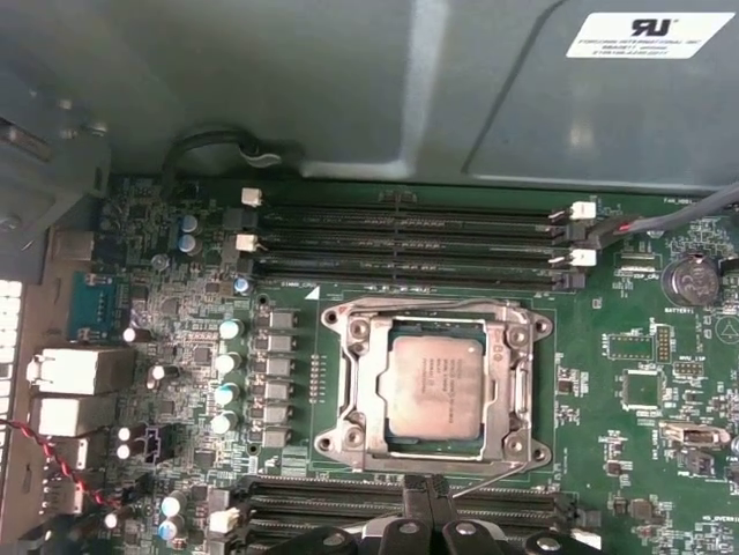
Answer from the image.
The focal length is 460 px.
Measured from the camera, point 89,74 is 136 millimeters away.
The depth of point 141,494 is 195 millimeters.
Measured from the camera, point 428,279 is 204 millimeters away.
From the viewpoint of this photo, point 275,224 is 208 millimeters away.
